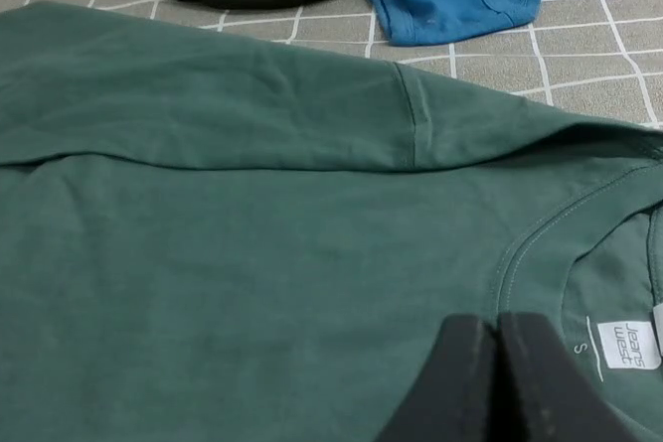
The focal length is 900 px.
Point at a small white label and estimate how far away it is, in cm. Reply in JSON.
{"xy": [630, 350], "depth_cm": 31.4}
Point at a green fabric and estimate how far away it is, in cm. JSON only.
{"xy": [162, 222], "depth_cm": 39.6}
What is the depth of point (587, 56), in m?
0.50
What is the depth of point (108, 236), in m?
0.39
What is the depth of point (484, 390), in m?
0.09
